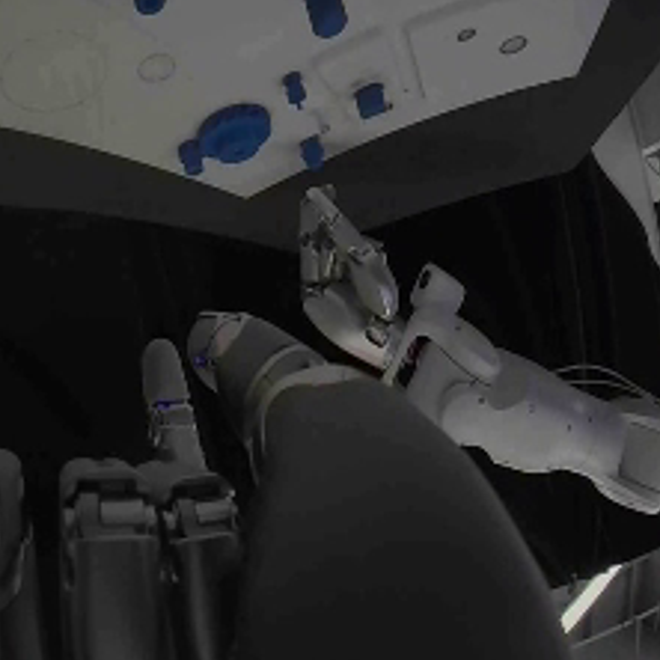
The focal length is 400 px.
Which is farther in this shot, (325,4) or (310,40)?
(310,40)

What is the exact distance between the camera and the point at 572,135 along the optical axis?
1.768 ft

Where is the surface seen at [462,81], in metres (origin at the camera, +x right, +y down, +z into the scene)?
(0.121, -0.179, 0.336)

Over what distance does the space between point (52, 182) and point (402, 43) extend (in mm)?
283

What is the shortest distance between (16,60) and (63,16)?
0.035 metres

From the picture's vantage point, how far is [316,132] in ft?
1.218

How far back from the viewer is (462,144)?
50.2 centimetres

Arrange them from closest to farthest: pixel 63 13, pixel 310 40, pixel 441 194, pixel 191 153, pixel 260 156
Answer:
pixel 63 13 → pixel 310 40 → pixel 191 153 → pixel 260 156 → pixel 441 194

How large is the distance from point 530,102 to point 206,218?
40.9cm

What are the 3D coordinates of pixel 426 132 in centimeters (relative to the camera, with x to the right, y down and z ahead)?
(11.1, -18.0, 44.0)

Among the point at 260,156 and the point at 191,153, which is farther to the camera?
the point at 260,156

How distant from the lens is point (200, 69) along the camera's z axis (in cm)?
23.1

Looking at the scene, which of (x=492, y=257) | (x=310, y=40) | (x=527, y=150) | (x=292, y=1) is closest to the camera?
(x=292, y=1)

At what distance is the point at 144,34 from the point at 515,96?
363mm

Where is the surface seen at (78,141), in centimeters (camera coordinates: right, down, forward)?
(-17.4, -11.7, 24.4)

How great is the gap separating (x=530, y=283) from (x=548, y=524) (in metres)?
0.611

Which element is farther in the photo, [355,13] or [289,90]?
[289,90]

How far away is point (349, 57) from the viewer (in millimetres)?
269

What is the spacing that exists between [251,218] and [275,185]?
10.5 centimetres

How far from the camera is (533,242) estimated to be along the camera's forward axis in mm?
1110

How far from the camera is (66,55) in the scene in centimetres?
16.8

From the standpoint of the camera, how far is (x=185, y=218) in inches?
18.89

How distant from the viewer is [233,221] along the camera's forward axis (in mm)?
561
